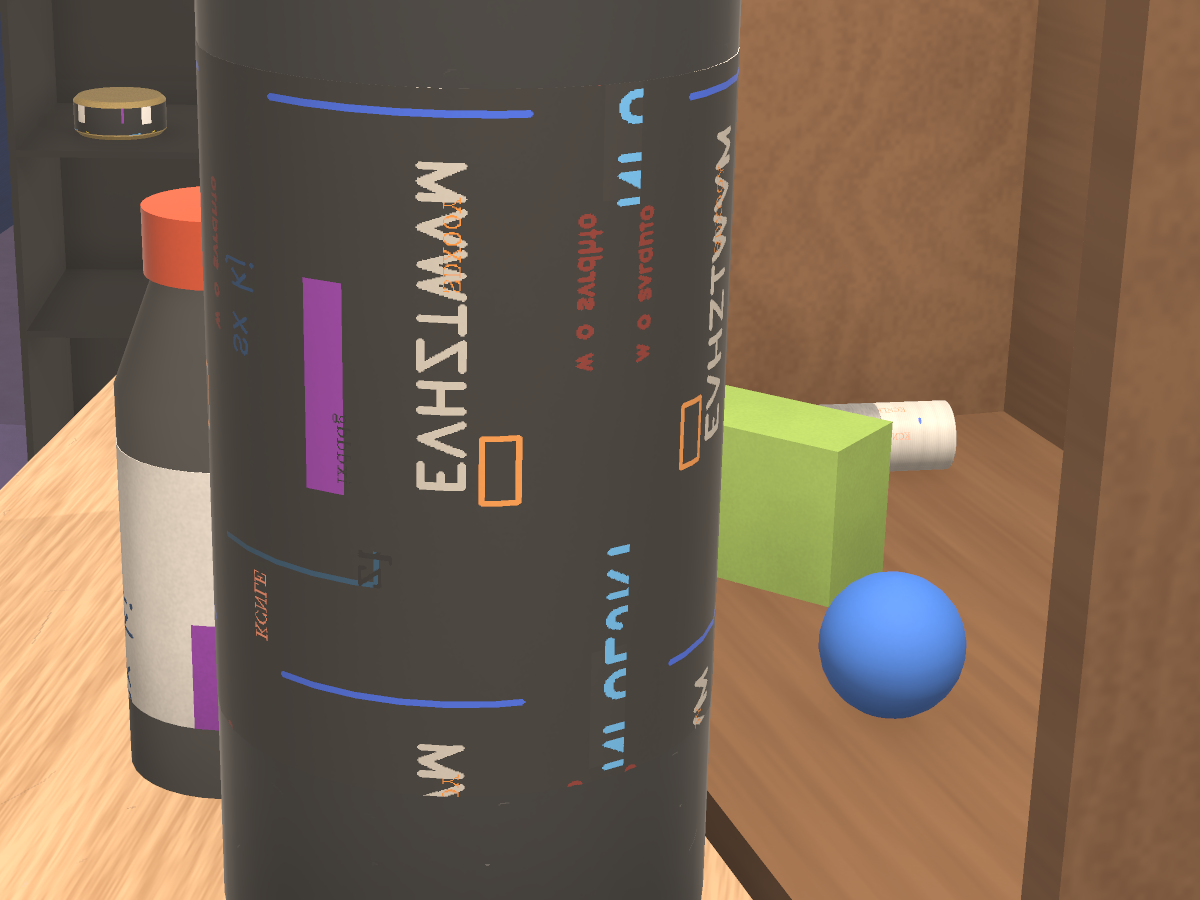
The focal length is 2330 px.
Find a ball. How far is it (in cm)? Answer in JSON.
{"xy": [892, 645], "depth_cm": 46.0}
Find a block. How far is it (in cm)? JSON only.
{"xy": [801, 495], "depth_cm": 52.6}
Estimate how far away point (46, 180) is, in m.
2.25
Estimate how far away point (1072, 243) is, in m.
0.62
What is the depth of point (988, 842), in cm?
42.8
